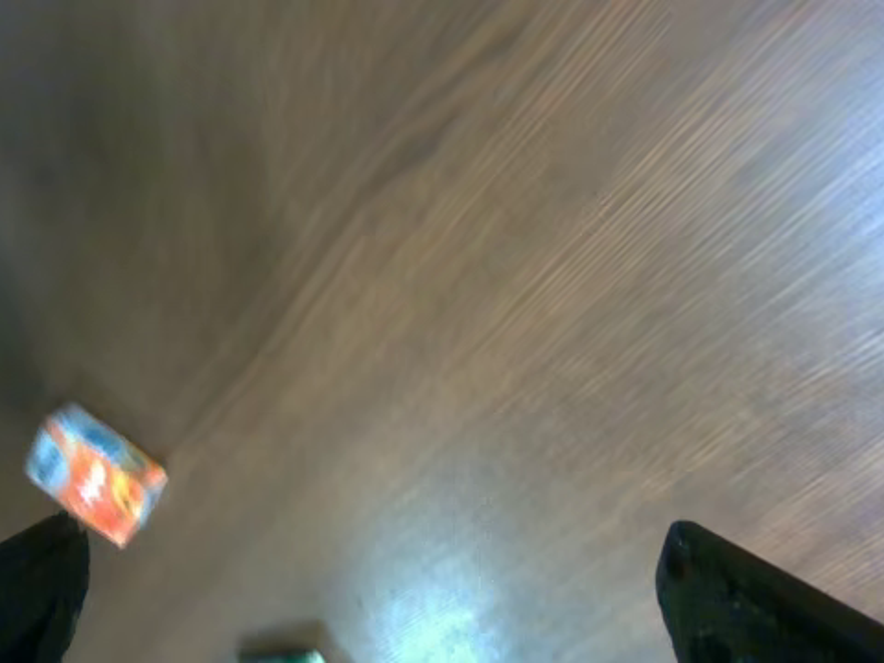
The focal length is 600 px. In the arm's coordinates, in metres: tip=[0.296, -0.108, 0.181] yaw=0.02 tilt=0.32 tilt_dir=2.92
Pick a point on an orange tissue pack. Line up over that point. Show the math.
Orange tissue pack: at (87, 468)
Spot straight below the gripper: (503, 268)
Offset right in the image ≈ -0.245 m
Offset up in the image ≈ -0.146 m
Image right, in the arm's axes = (cos(yaw), sin(yaw)) = (cos(0.02), sin(0.02)) = (1.000, 0.020)
Image up, in the arm's axes = (-sin(yaw), cos(yaw)) = (-0.020, 1.000)
Move = offset right · image right + offset up · image up = -0.245 · (1.000, 0.020) + (-0.146) · (-0.020, 1.000) = (-0.242, -0.151) m
New position = tip + move = (0.296, -0.108) + (-0.242, -0.151) = (0.054, -0.259) m
Distance to move = √((-0.242)² + (-0.151)²) = 0.285 m
Lined up already (within 0.02 m)? 0.285 ≥ 0.02, so no
